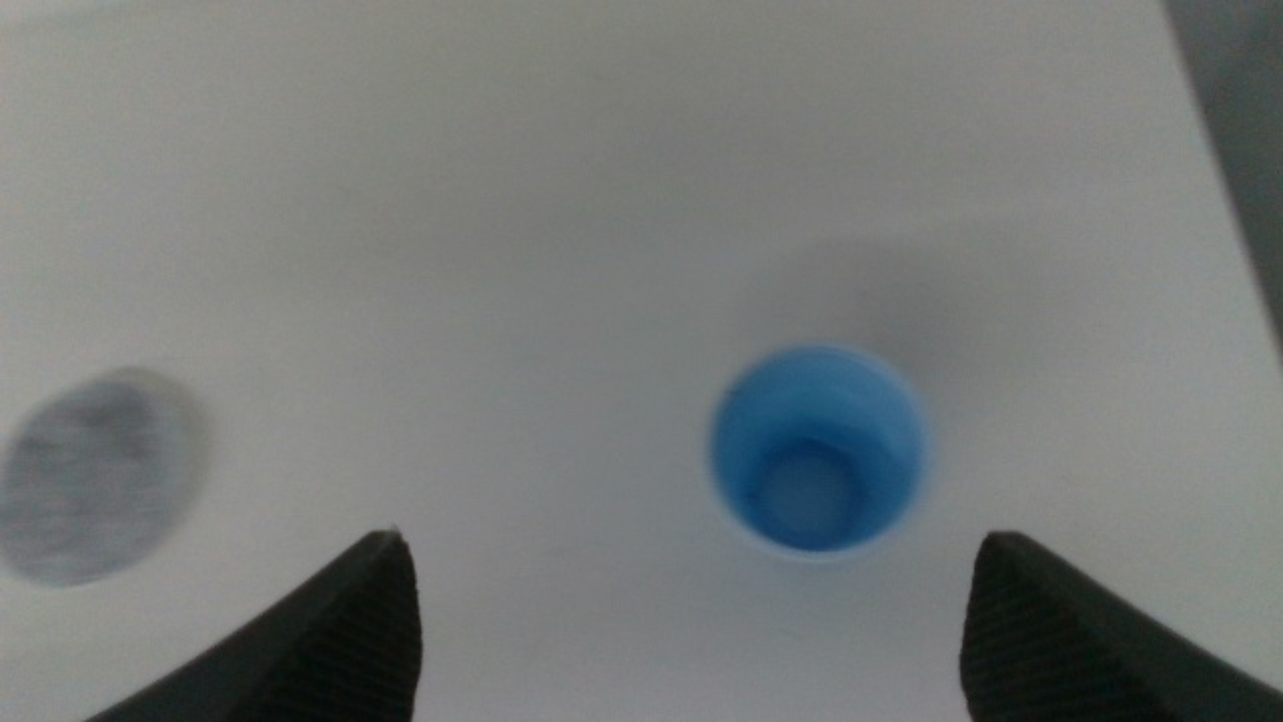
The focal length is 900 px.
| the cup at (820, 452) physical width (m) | 0.067 |
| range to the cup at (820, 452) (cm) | 35.3 |
